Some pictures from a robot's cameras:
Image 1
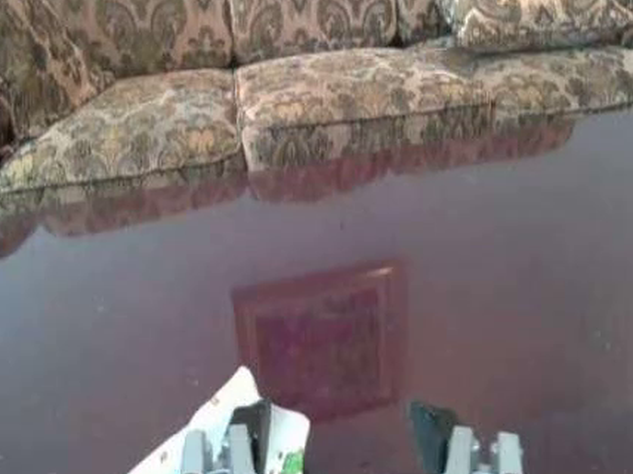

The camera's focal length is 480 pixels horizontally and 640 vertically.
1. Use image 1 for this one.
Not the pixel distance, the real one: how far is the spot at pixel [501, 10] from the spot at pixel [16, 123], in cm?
115.6 centimeters
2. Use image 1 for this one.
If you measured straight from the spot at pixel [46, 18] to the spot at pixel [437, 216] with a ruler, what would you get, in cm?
108.1 centimeters
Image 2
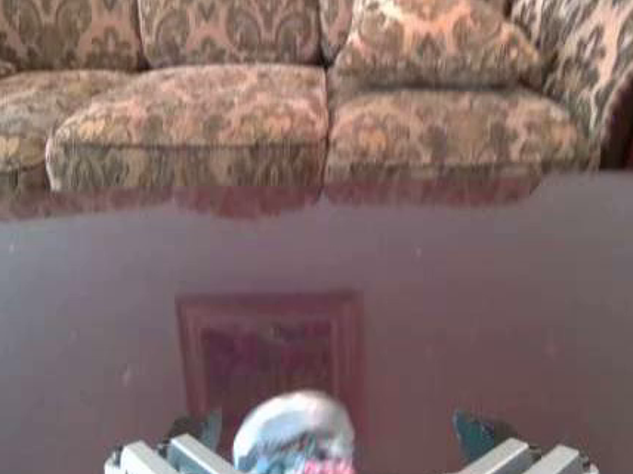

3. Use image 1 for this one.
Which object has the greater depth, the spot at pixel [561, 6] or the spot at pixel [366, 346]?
The spot at pixel [561, 6]
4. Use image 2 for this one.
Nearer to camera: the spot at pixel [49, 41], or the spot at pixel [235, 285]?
The spot at pixel [235, 285]
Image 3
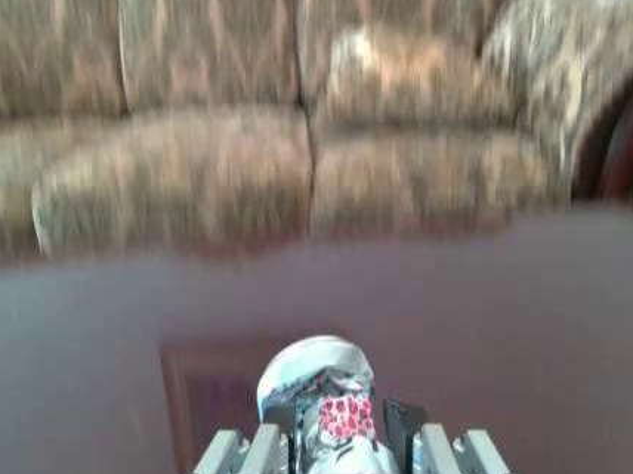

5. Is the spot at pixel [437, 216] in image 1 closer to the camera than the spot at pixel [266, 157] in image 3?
Yes
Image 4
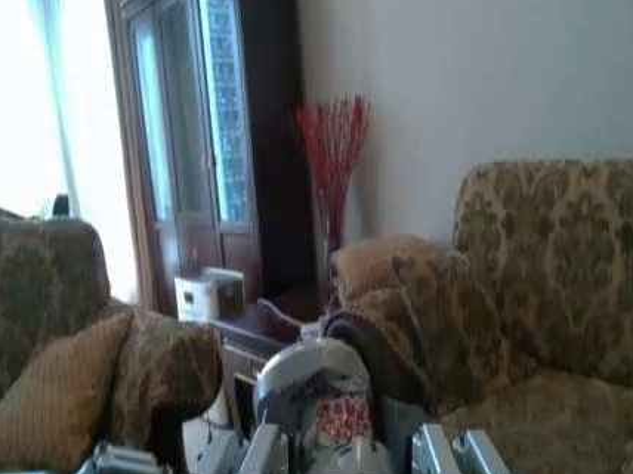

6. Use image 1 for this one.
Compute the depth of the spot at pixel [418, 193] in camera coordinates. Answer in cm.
57.4 centimeters
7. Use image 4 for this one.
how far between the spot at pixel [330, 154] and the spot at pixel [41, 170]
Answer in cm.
242.0 centimeters
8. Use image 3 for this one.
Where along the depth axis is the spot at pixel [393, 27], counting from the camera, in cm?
141.8 centimeters
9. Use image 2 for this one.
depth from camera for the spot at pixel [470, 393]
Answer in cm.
29.7 centimeters
